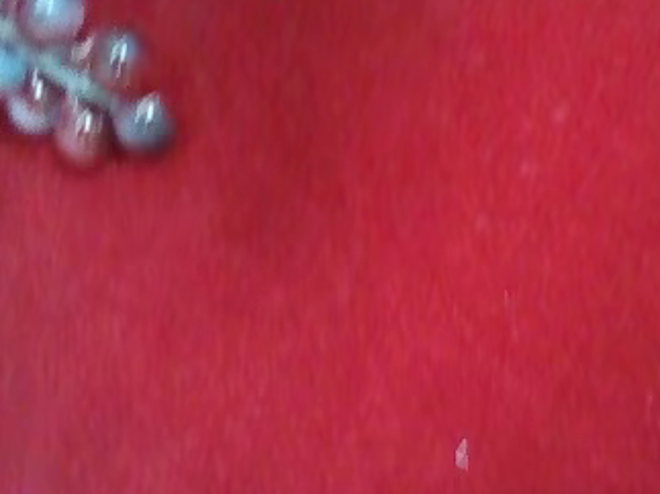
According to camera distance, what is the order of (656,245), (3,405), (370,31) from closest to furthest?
(656,245), (370,31), (3,405)

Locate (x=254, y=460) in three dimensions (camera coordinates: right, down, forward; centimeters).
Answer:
(-2.2, 6.3, 37.5)

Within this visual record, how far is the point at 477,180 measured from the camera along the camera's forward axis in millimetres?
359

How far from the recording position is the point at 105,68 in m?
0.370

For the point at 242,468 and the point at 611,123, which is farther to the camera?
the point at 242,468

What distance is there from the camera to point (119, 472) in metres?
0.388

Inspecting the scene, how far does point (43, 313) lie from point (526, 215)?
152 millimetres

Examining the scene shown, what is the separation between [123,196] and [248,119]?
0.046 metres

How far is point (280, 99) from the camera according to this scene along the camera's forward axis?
1.239 ft

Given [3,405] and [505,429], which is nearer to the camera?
[505,429]

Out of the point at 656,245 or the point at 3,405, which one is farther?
the point at 3,405

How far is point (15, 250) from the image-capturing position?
400 mm

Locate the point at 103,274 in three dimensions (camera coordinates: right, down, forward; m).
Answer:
(-0.069, 0.008, 0.392)

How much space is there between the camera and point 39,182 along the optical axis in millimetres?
399

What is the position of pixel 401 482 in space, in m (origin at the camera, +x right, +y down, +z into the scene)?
(0.021, 0.069, 0.362)

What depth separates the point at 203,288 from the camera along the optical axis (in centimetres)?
38.2

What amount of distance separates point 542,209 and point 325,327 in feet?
0.240

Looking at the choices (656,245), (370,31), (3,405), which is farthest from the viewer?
(3,405)

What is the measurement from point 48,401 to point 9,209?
61 millimetres

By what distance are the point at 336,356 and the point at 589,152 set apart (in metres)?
0.095

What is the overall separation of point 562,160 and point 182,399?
135mm

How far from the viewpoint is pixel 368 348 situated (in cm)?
36.7

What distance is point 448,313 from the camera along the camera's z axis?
0.360 metres
